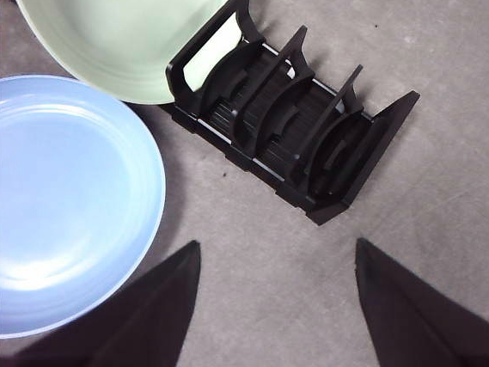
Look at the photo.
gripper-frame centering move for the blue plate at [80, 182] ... left: 161 mm / down: 60 mm
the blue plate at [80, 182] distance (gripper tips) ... 253 mm
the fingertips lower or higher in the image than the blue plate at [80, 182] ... lower
